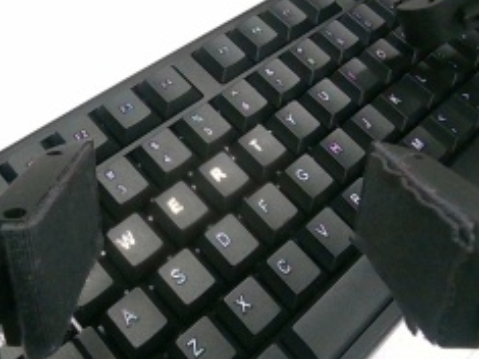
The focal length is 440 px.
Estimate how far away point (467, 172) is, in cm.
16.5
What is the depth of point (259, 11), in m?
0.19
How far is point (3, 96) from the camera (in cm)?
17.7
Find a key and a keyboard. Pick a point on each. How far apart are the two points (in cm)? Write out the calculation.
Key: pixel (347, 306), depth: about 13.7 cm
Keyboard: pixel (237, 311), depth: about 13.1 cm
Gap across the image: about 3.5 cm
Depth gap = 13.7 - 13.1 = 0.6 cm
Straight-line distance = sqrt(gap across the image^2 + depth gap^2) = sqrt(3.5^2 + 0.6^2) = 3.6 cm
